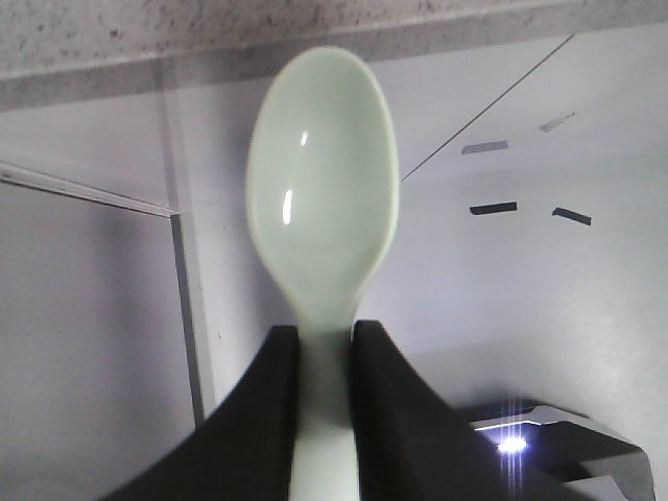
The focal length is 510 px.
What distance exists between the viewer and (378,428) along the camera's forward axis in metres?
0.084

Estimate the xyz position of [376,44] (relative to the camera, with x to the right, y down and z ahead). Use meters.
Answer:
(0.026, -0.087, 0.246)

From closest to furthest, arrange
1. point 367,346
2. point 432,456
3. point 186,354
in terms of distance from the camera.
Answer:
point 432,456
point 367,346
point 186,354

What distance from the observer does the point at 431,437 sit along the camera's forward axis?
0.239ft

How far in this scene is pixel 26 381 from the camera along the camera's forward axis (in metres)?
0.479

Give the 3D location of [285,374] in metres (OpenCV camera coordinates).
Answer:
(-0.006, 0.026, 0.092)

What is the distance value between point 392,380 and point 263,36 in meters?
0.191

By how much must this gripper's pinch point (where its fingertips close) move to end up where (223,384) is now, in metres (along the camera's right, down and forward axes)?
(-0.200, 0.290, 0.940)

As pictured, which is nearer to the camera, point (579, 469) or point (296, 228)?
point (296, 228)

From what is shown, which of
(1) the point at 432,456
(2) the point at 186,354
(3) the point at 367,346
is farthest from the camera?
(2) the point at 186,354

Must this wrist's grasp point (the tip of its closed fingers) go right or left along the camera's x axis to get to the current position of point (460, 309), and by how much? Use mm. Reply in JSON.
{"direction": "right", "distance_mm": 282}

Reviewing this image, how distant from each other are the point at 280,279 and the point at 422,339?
0.981m

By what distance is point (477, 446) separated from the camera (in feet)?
0.231

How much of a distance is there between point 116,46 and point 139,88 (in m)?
0.022

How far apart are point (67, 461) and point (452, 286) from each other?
0.755 meters

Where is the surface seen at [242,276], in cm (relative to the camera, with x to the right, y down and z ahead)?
(-16.4, 10.0, 107.3)

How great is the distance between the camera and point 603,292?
1.051m

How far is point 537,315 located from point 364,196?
41.08 inches

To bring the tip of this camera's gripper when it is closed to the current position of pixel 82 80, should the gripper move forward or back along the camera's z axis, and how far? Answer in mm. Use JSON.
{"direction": "forward", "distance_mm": 118}

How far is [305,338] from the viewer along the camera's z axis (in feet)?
0.378

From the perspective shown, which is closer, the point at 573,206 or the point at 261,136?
the point at 261,136

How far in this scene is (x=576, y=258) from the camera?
105.9 centimetres

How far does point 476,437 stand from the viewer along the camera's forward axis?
0.240 feet

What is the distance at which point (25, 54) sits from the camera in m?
0.237

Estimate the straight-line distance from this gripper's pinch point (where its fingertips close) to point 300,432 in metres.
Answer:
0.017

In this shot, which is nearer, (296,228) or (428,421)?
(428,421)

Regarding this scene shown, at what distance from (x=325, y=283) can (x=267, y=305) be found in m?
0.980
